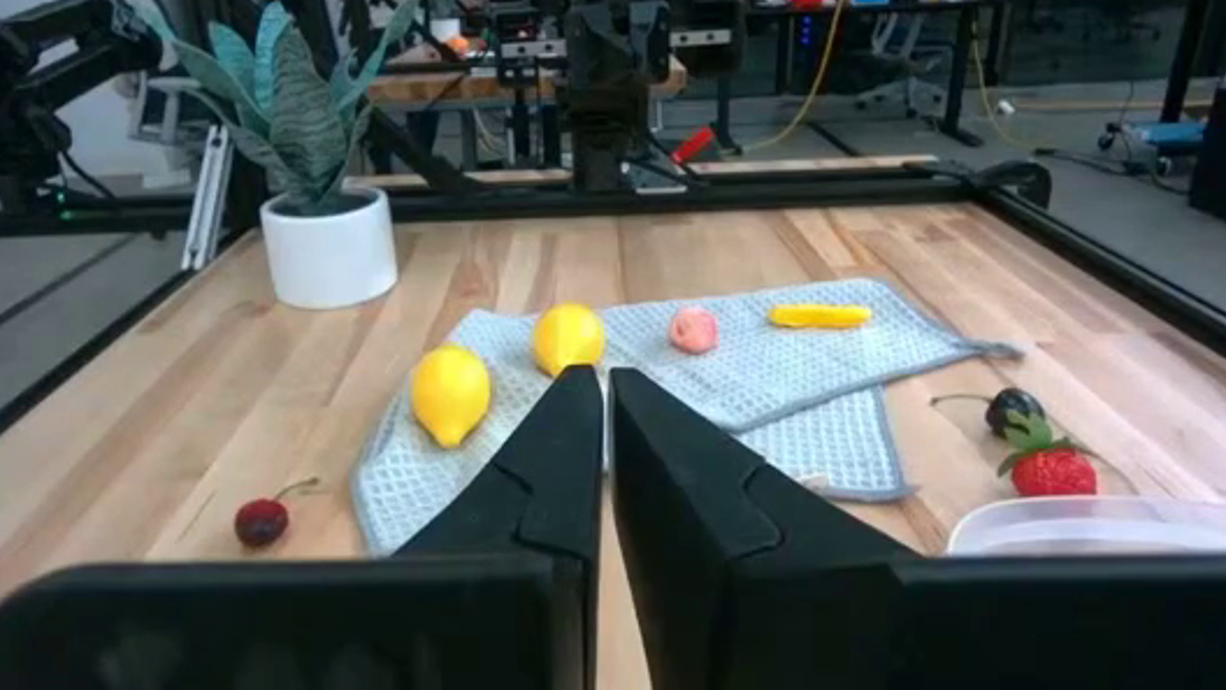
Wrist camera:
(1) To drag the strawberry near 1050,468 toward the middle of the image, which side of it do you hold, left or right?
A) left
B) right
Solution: A)
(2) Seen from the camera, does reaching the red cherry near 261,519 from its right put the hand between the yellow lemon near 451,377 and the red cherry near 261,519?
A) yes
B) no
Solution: A)
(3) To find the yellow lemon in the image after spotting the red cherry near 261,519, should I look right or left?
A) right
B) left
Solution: A)
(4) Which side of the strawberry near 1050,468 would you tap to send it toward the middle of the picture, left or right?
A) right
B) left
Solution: A)
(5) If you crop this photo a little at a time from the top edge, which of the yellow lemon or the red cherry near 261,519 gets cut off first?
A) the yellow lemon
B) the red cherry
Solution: A)
